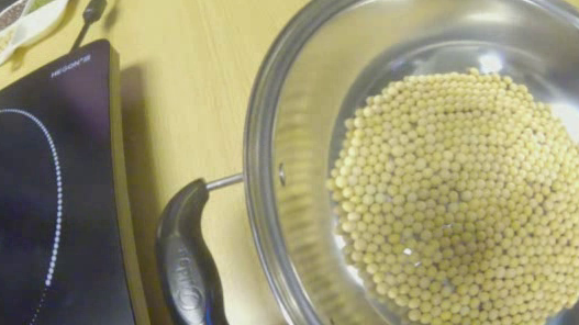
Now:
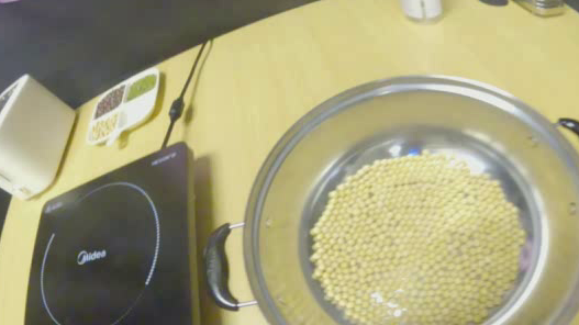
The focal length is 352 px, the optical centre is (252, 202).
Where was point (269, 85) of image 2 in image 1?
out of view
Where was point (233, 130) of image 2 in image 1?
[180, 36]
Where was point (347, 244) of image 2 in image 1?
[393, 203]
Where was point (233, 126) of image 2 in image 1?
[180, 33]
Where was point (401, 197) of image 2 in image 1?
[457, 129]
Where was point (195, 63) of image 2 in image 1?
out of view
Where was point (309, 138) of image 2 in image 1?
[335, 23]
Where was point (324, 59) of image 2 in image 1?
out of view
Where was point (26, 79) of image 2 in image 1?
out of view
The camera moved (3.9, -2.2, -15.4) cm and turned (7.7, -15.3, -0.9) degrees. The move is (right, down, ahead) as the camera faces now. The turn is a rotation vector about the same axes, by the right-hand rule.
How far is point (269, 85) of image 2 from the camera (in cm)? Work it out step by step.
Match in image 1: out of view, so can't triangulate
Estimated depth ~ 47.0 cm
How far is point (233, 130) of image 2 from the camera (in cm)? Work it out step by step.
Match in image 1: (180, 36)
Lens distortion: too large to triangulate
Estimated depth ~ 45.3 cm
